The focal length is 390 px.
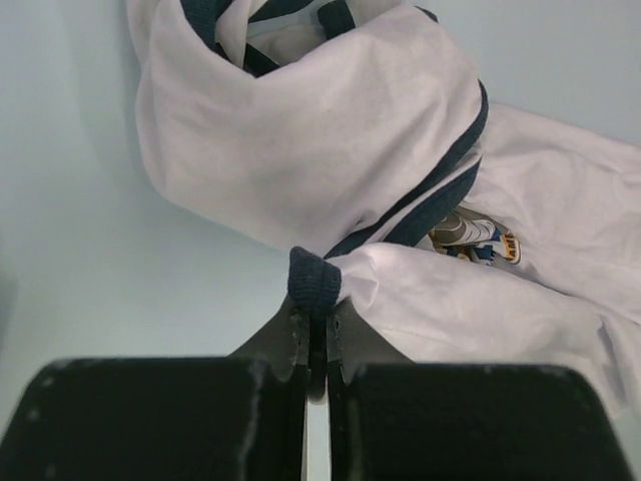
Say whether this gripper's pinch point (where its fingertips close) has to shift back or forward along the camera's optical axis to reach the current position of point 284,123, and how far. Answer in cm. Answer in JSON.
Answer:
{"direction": "forward", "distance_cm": 2.5}

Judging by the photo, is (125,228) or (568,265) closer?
(125,228)

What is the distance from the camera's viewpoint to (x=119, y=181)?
0.204 m

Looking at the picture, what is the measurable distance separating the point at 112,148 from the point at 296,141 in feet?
0.325

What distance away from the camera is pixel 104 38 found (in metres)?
0.193

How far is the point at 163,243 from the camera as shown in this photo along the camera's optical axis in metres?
0.217

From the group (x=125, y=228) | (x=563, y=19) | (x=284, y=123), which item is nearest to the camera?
(x=284, y=123)

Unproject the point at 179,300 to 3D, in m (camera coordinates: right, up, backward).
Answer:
(-0.082, -0.034, -0.225)

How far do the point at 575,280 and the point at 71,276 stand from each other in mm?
341

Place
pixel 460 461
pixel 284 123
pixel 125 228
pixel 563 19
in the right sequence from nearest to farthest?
1. pixel 460 461
2. pixel 284 123
3. pixel 125 228
4. pixel 563 19

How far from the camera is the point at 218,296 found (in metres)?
0.230

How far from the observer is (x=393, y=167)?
0.185m

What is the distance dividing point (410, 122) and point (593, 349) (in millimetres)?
258

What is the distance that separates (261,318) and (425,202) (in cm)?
11.9

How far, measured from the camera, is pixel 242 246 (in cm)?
23.0

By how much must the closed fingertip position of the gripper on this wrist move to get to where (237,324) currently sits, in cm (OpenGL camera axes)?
(-5.0, -3.2, -8.6)

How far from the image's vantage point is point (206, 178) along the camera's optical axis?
0.189 metres

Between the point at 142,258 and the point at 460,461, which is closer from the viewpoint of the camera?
the point at 460,461

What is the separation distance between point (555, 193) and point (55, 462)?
12.69 inches

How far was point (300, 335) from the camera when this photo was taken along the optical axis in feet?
0.303

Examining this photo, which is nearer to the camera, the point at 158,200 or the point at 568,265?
the point at 158,200

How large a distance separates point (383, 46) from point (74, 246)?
7.18 inches

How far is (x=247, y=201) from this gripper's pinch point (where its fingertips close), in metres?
0.071

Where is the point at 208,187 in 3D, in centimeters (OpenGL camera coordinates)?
(-5.6, 2.6, -19.1)

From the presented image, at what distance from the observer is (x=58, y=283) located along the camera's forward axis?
0.205 metres

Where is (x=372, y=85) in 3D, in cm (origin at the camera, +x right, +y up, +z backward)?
(2.2, 6.9, -17.3)

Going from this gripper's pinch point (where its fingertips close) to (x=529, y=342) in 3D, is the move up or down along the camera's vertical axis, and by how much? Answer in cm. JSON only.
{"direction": "down", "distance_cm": 5.3}
